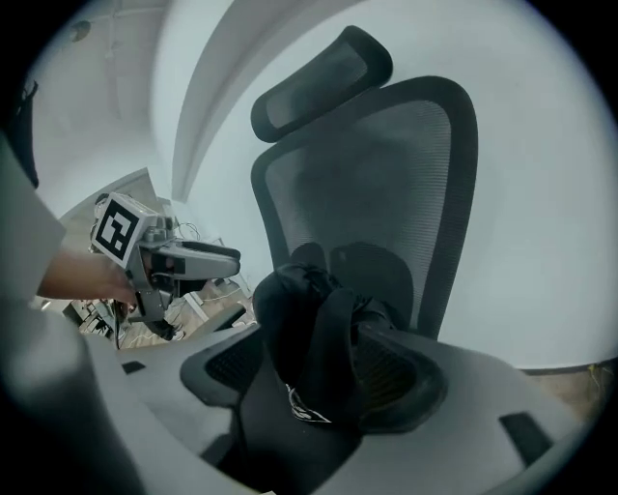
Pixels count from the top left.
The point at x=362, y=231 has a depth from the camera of 26.6 centimeters.
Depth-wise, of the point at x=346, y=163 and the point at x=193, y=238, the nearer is the point at x=346, y=163.
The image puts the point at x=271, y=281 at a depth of 21.9 centimeters.
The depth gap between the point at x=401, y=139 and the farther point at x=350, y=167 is 7.2 centimeters.
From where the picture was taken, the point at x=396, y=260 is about 22.8 centimeters away.
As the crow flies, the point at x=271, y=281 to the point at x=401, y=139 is 30.4 centimeters.
